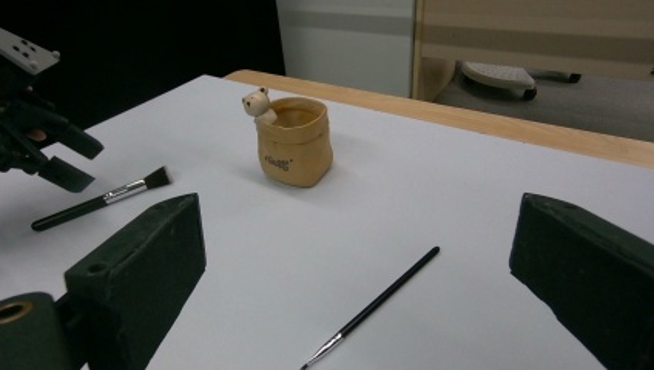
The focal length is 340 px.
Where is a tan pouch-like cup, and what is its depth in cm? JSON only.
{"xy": [296, 154], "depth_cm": 34.5}
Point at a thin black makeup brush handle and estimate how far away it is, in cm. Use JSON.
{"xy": [96, 204], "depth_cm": 37.6}
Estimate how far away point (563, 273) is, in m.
0.075
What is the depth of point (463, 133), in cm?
43.2
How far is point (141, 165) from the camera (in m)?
0.446
